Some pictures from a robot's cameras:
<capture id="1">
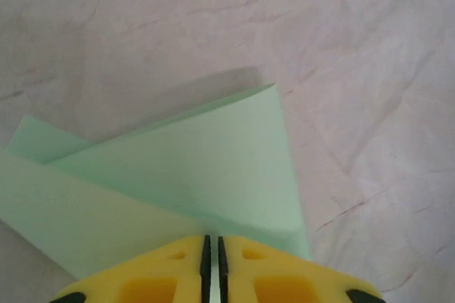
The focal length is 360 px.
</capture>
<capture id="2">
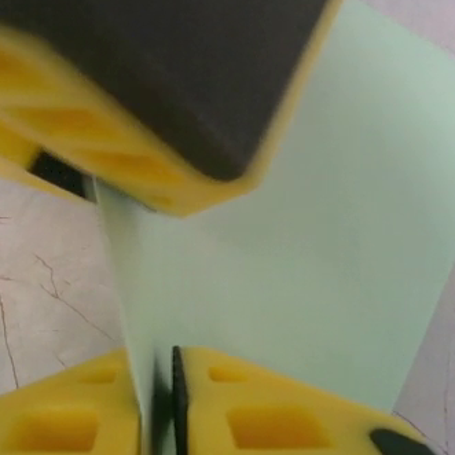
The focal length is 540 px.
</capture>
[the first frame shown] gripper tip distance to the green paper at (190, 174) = 2 cm
